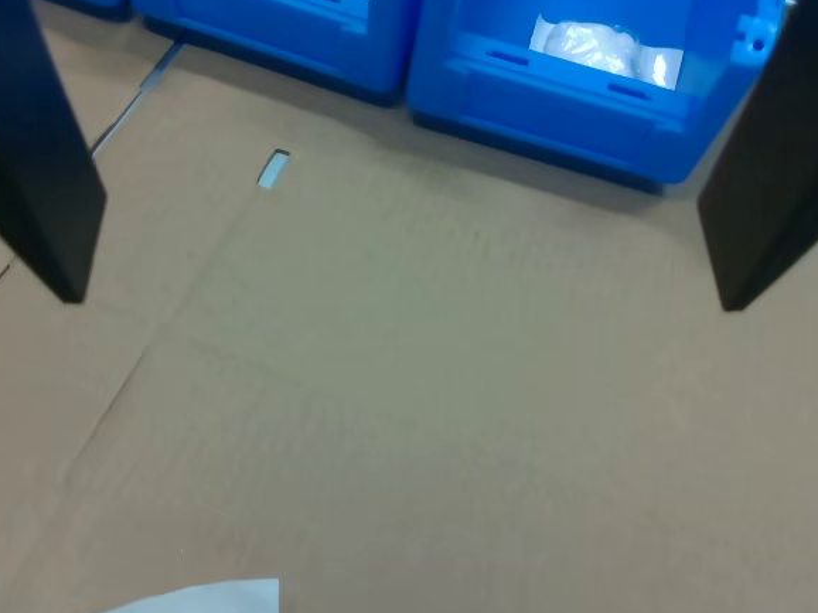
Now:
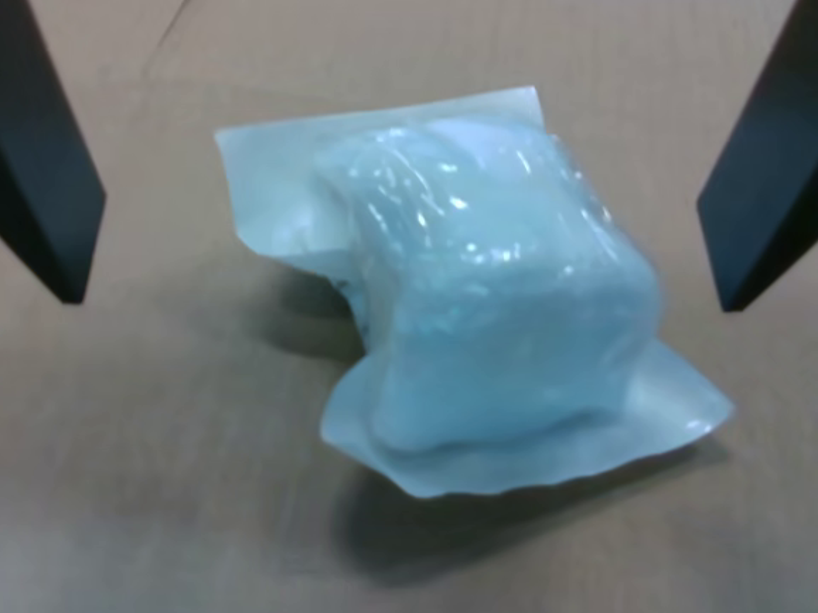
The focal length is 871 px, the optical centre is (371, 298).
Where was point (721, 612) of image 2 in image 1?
out of view
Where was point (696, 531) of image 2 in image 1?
out of view
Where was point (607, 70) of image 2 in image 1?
[362, 519]
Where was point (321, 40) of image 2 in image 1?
[188, 461]
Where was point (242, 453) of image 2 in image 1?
out of view
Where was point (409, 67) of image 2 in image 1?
[237, 496]
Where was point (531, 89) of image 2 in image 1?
[277, 582]
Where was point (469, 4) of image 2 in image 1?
[295, 439]
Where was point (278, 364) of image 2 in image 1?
out of view
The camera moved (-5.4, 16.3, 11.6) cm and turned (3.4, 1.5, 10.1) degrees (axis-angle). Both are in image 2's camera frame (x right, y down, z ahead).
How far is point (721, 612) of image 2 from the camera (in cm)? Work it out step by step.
In image 1: out of view, so can't triangulate
Estimated depth ~ 13.1 cm
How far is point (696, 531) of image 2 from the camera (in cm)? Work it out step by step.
In image 1: out of view, so can't triangulate
Estimated depth ~ 13.9 cm
